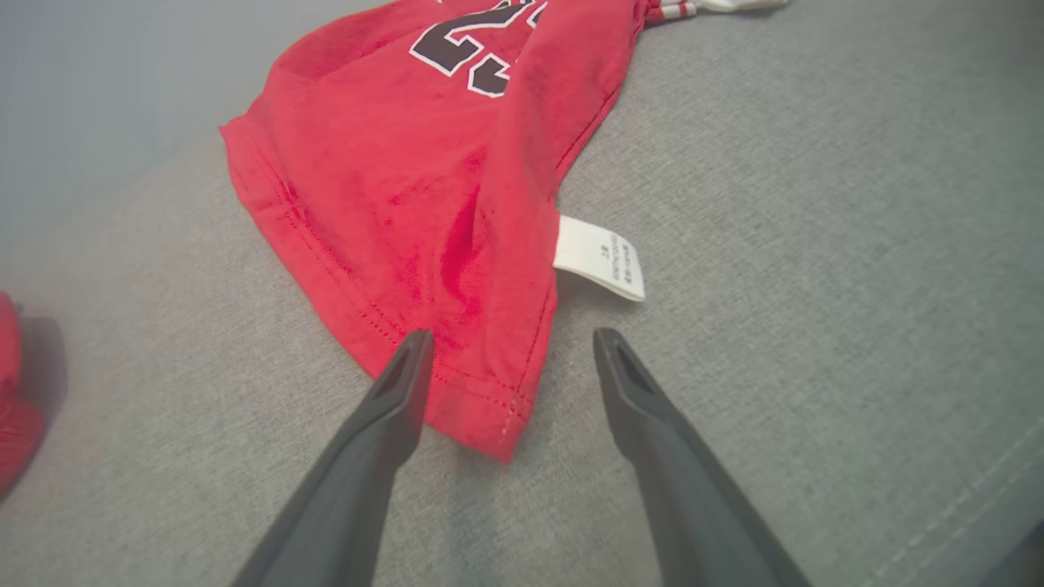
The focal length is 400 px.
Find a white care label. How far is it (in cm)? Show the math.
Position in the image: (596, 253)
Edges: (558, 238), (642, 274)
Size in pixels = √((642 - 558)² + (274 - 238)²) = 91 px
Real size ≈ 3.0 cm
Depth = focal length · real size / size in pixels = 400 · 3.0 / 91 = 13.2 cm
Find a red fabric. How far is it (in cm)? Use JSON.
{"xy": [396, 168], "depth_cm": 18.3}
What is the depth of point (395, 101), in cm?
22.2
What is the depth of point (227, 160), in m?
0.24
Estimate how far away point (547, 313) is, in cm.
12.4
